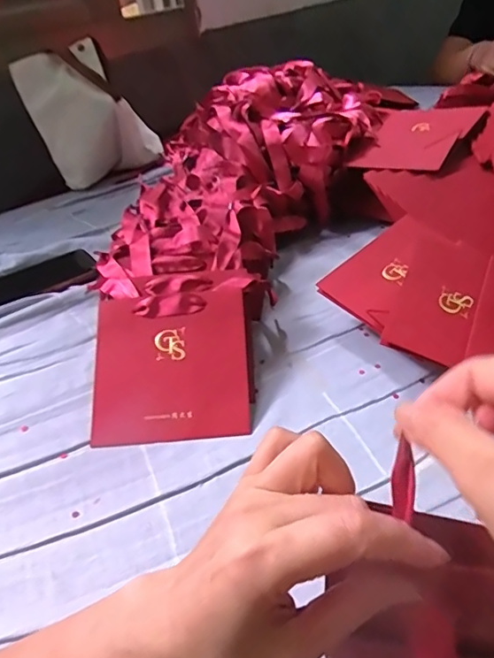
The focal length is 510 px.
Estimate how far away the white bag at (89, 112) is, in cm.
89.5
